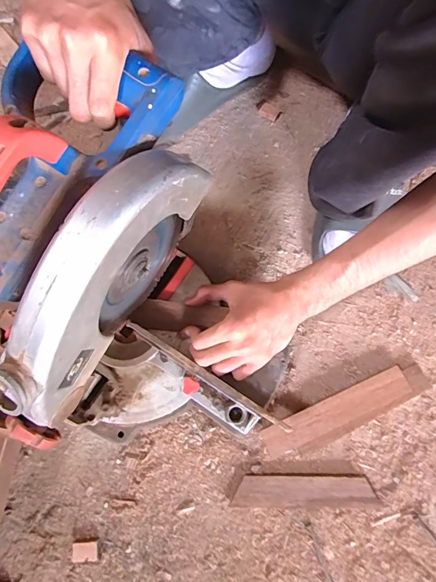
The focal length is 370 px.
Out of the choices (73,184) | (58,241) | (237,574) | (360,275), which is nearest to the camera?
(58,241)

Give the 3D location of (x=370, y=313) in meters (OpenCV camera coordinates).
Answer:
(0.209, 0.031, 0.503)

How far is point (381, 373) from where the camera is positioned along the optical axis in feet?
1.57

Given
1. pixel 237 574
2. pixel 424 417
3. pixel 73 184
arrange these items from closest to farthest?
pixel 73 184 → pixel 237 574 → pixel 424 417

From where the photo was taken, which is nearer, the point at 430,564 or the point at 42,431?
the point at 42,431

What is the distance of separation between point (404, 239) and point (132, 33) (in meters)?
0.29

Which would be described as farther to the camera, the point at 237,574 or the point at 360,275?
the point at 237,574

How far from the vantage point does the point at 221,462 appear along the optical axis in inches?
17.79

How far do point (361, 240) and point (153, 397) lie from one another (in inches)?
11.27

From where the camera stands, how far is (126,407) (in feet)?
1.39

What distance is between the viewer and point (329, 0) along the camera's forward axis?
39.2cm

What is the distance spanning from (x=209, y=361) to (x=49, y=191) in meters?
0.23

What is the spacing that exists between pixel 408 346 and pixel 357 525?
232mm

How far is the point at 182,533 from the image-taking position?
1.421 feet

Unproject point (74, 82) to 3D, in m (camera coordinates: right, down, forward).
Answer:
(-0.111, -0.161, 0.284)

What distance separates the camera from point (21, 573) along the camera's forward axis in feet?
1.38

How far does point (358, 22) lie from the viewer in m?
0.33

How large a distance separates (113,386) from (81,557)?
0.20 meters

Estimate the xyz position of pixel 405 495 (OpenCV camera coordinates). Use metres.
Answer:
(0.228, 0.250, 0.448)

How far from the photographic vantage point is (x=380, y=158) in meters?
0.28

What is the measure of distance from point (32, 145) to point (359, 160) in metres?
0.26

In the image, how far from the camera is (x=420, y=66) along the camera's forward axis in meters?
0.20

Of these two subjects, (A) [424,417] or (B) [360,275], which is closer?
(B) [360,275]
